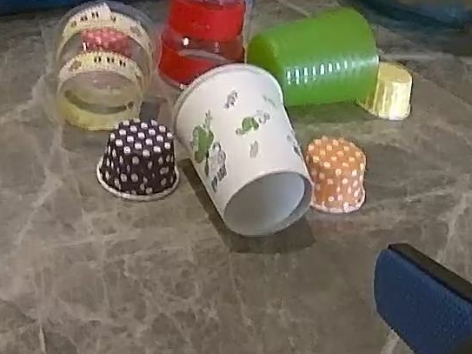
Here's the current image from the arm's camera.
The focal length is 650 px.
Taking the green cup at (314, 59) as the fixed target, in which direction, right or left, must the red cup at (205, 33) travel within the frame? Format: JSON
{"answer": "right"}

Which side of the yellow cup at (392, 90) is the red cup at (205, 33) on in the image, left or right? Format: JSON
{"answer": "left"}

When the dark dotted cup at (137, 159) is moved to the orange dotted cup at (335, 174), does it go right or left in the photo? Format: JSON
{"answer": "right"}

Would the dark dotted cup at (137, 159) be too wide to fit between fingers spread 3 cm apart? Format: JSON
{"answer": true}

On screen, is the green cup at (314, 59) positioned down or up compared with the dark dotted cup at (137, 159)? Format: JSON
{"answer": "up"}

